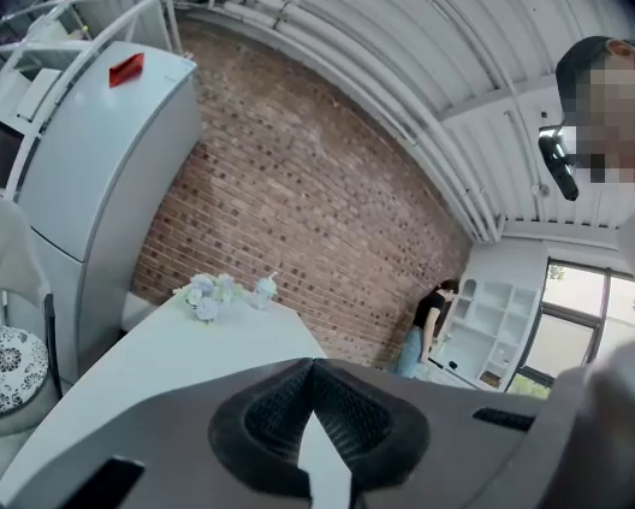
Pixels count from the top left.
how much further is the surface at (313, 253) than the cup near (266, 290) from the cam
Give it in metres.
0.53 m.

Less than 0.9 m between the lens and the surface at (377, 350)? Reply YES or NO.
NO.

How far off is the surface at (375, 123) from whoever took this picture, in metres?
1.48 m.

Along the optical axis, what's the offset from the surface at (326, 113) to the surface at (478, 315), in metres?
0.49 m.

